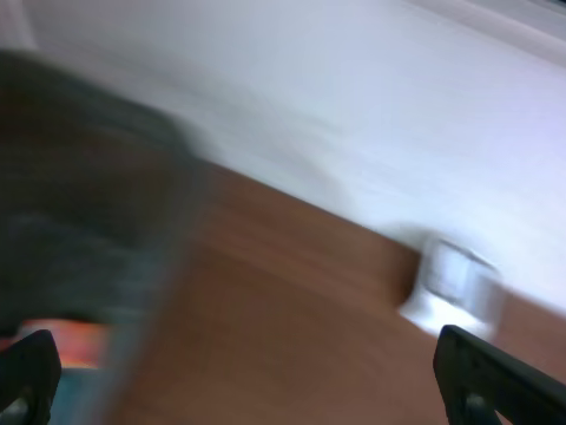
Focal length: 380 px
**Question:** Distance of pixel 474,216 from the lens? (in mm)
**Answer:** 598 mm.

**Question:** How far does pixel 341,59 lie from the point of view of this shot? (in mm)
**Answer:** 464 mm from the camera.

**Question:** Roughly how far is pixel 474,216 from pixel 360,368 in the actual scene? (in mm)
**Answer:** Somewhere around 283 mm.

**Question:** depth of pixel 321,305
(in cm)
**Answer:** That's 59.4 cm.

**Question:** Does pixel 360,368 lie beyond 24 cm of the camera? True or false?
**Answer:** True

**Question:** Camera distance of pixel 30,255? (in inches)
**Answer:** 18.6 in from the camera.

